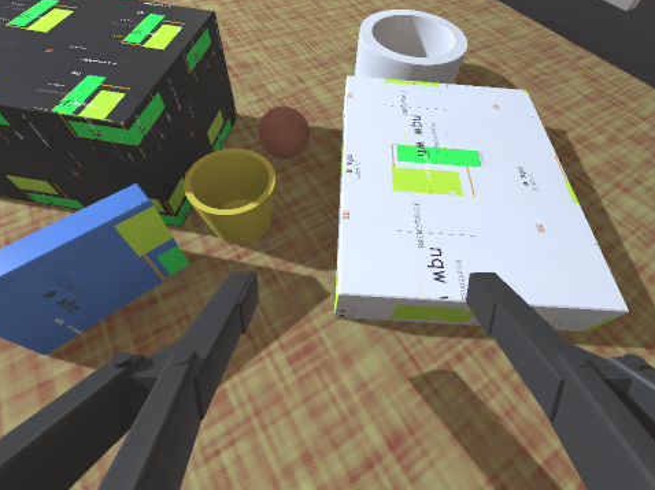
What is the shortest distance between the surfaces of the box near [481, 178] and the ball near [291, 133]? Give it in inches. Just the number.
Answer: 1
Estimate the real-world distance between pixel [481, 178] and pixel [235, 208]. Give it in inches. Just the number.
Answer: 7
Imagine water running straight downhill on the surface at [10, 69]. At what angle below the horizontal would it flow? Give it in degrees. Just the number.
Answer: 0
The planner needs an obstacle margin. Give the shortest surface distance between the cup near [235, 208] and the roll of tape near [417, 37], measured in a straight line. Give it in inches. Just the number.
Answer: 6
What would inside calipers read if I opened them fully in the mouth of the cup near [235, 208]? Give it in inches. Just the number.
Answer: 2
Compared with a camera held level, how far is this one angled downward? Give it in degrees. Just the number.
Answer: 58
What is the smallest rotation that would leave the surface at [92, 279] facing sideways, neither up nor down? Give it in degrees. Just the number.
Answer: 0
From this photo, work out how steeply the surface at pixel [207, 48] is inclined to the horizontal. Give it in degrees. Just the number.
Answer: 90
